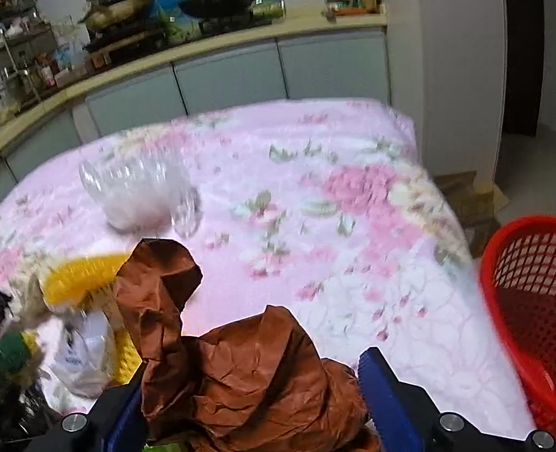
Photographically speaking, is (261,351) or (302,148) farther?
(302,148)

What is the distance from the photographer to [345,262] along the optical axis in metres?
0.225

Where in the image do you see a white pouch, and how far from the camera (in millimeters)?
(84, 350), 157 millimeters

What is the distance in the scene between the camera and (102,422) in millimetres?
67

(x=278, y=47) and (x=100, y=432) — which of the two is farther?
(x=278, y=47)

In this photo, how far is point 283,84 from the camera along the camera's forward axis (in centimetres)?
112.9

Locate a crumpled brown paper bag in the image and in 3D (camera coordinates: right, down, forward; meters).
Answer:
[261,400], at (-0.004, 0.050, 0.089)

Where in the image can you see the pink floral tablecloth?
[322,239]

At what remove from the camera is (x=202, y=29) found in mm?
1244

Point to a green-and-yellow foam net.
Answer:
(1,356)

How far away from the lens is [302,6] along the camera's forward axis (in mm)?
1403

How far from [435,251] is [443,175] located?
1002 millimetres

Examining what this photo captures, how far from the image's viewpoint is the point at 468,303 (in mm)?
171

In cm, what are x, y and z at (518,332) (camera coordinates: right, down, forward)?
(27.5, 10.9, 30.3)

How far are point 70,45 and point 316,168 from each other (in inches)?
66.58

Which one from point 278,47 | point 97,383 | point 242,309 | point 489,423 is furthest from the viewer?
point 278,47

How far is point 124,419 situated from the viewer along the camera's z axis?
2.79 inches

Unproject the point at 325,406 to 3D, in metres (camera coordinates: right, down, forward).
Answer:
(0.015, 0.054, 0.092)

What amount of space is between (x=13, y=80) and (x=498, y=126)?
1.895m

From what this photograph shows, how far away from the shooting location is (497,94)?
883mm

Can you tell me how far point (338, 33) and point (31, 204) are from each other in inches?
40.95
